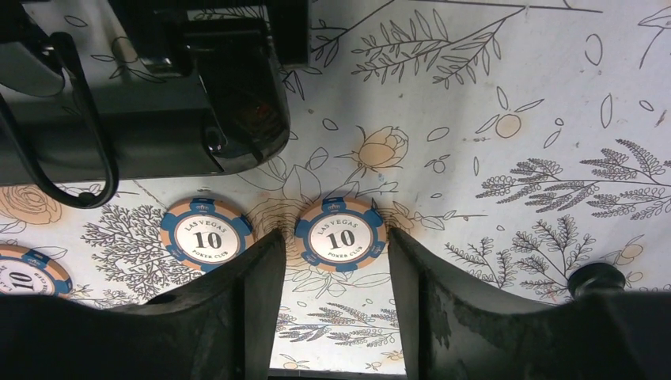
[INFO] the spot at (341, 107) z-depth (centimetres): 11.9
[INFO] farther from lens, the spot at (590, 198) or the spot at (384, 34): spot at (590, 198)
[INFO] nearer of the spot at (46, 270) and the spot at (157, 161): spot at (157, 161)
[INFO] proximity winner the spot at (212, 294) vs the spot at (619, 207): spot at (212, 294)
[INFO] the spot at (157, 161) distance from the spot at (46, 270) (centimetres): 10.3
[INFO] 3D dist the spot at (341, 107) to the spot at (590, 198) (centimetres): 11.2
